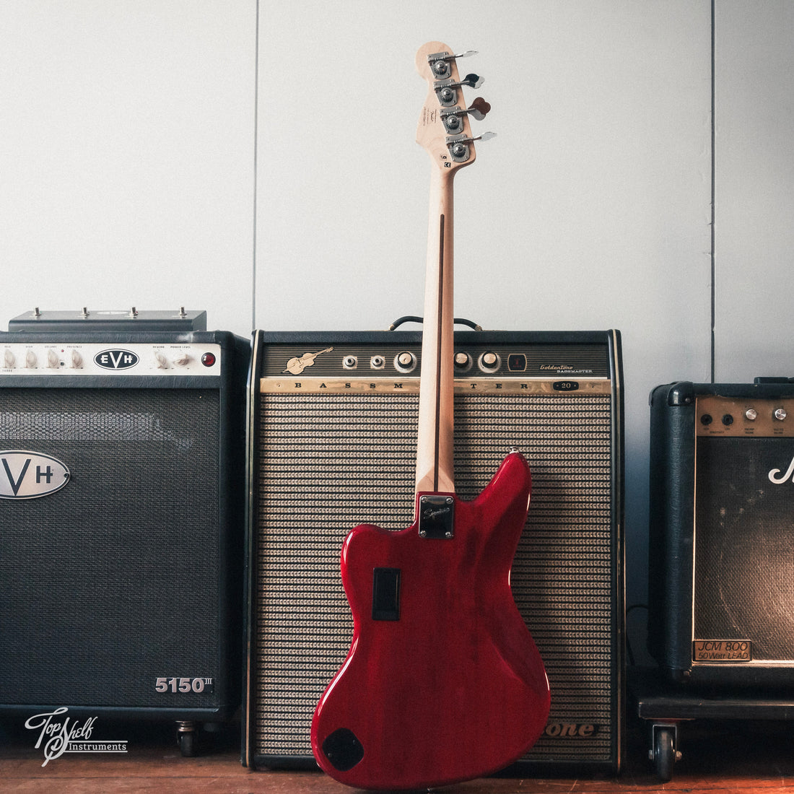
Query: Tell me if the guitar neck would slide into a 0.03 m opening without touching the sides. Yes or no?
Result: No
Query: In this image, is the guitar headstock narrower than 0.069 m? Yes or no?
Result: No
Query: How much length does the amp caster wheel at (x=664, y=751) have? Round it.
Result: ~0.1 m
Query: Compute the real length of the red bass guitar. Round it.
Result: ~1.1 m
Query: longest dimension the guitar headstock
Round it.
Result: ~0.2 m
